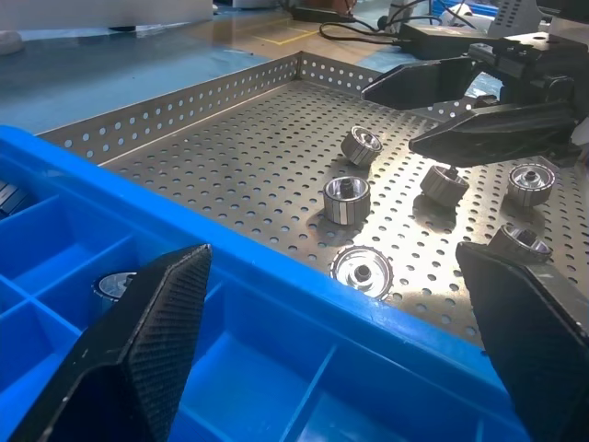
Prompt: How wide is the small shiny silver ribbed roller @ (346,193), for grasping purposes? Tell me briefly.
Response: Maybe 3.5 centimeters.

Prompt: In terms of distance to the camera, which is greater: the shiny ribbed metal roller @ (443,184) or the large silver-grey steel tray? Answer in a sentence.
Response: The large silver-grey steel tray is farther.

Prompt: Say the depth of the small shiny silver ribbed roller @ (346,193). Answer in a sentence.
Response: The small shiny silver ribbed roller @ (346,193) sits about 28.9 centimeters away.

